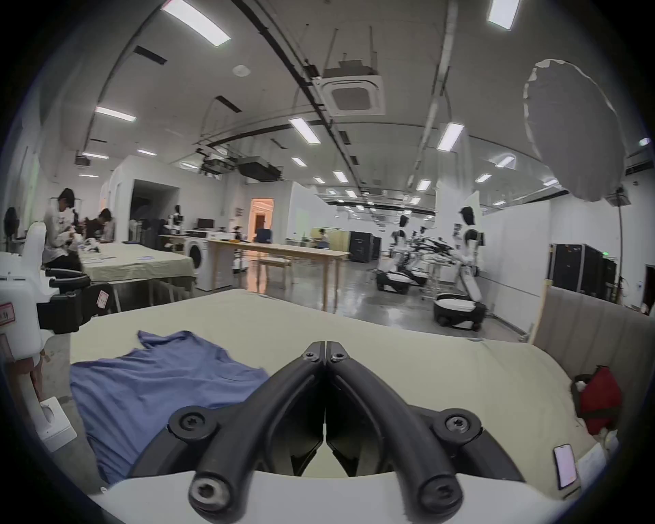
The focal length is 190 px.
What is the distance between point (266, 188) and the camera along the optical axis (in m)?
7.32

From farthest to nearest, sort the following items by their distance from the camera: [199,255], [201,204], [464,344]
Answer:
[201,204] → [199,255] → [464,344]

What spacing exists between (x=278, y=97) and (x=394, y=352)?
647.5 centimetres

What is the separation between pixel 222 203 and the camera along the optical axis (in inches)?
280.97

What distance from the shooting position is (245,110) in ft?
15.84

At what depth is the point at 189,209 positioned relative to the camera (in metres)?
5.77

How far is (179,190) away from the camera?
5.30 meters

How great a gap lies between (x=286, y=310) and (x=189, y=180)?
7.44 m

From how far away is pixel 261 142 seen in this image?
717.8 cm

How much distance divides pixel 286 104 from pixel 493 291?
6.93m

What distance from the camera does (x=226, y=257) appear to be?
259.6cm

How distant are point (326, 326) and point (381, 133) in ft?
23.98

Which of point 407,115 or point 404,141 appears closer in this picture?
point 407,115

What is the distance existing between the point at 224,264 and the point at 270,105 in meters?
5.37

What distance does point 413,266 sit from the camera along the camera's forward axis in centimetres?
470.8

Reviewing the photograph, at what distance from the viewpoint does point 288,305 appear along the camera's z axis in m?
1.14

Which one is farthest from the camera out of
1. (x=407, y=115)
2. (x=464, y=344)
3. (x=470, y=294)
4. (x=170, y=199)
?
(x=170, y=199)

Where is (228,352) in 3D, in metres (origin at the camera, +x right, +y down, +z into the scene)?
(-0.337, 0.306, 0.556)

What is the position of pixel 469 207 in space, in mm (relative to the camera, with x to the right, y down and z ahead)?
(1823, -702, 1990)

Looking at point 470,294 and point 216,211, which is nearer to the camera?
point 470,294

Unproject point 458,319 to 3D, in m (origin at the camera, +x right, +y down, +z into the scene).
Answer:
(1.576, 0.689, 1.928)

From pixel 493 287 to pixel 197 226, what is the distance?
8.63 metres

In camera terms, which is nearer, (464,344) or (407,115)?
(464,344)
